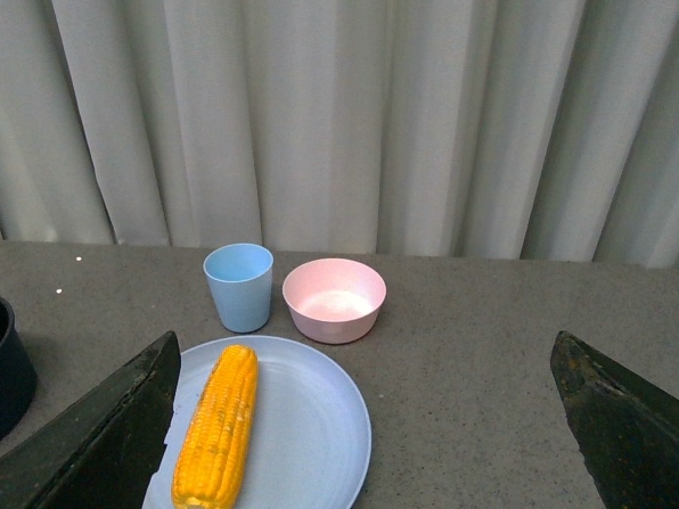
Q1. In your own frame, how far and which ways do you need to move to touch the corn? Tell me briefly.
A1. That's 8.8 centimetres left, 23.9 centimetres down and 13.0 centimetres forward.

